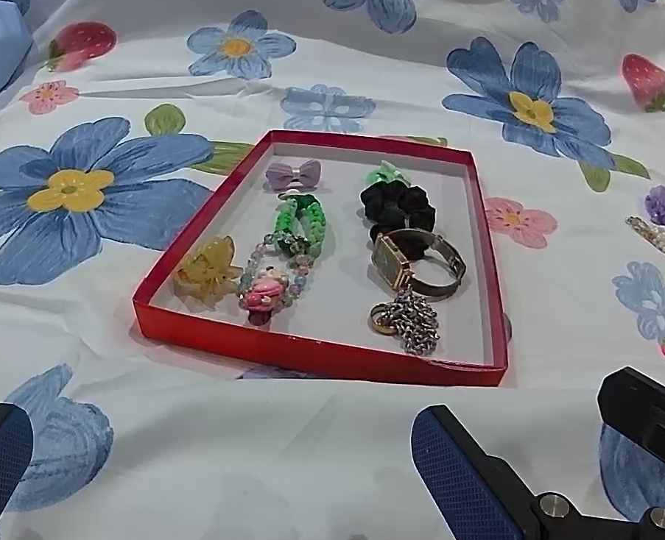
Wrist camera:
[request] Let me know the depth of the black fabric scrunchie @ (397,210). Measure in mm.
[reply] 361 millimeters
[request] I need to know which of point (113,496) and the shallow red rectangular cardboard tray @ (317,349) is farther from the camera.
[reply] the shallow red rectangular cardboard tray @ (317,349)
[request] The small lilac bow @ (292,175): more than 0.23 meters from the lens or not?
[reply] yes
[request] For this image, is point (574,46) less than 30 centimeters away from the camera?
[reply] no
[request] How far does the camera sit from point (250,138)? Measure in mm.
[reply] 477 millimeters
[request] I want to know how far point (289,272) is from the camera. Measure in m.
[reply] 0.313 meters
